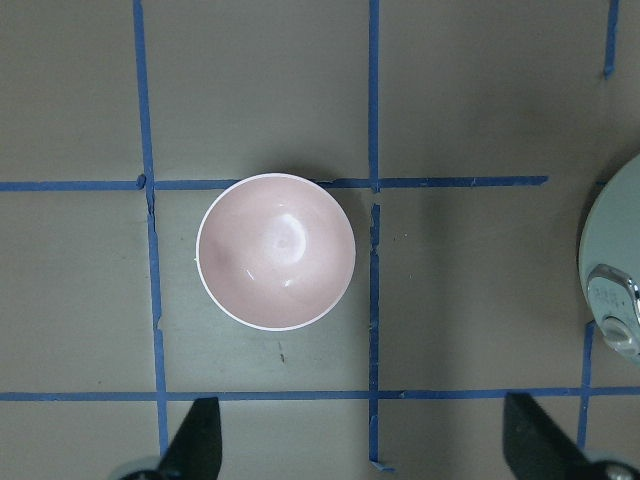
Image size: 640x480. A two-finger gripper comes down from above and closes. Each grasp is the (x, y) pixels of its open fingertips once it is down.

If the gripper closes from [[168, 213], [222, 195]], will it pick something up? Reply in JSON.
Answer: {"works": false, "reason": "finger_hits_object"}

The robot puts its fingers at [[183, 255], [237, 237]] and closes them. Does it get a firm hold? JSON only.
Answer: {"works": true}

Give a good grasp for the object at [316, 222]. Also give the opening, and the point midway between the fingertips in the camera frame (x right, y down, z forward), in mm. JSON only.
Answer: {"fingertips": [[283, 249], [350, 290]], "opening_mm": 82, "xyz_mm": [-8, 33, 482]}

